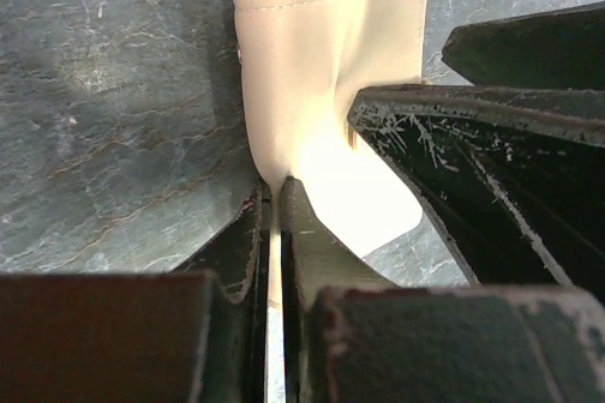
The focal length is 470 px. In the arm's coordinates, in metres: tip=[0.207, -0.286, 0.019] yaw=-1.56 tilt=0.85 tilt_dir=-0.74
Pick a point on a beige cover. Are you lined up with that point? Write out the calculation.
Beige cover: pixel (319, 41)
Spot straight below the gripper: (255, 184)
Error right in the image ≈ 0.009 m
Error up in the image ≈ 0.048 m
Image right, in the arm's axes = (cos(yaw), sin(yaw)) = (cos(-1.56), sin(-1.56)) = (0.011, -1.000)
Image up, in the arm's axes = (-sin(yaw), cos(yaw)) = (1.000, 0.011)
Move = error right × image right + error up × image up = 0.009 × (0.011, -1.000) + 0.048 × (1.000, 0.011) = (0.048, -0.008) m
Goal = tip + move = (0.207, -0.286) + (0.048, -0.008) = (0.255, -0.294) m
Length of the move = √(0.048² + (-0.008)²) = 0.049 m
Lined up (within 0.02 m)? 0.049 ≥ 0.02, so no
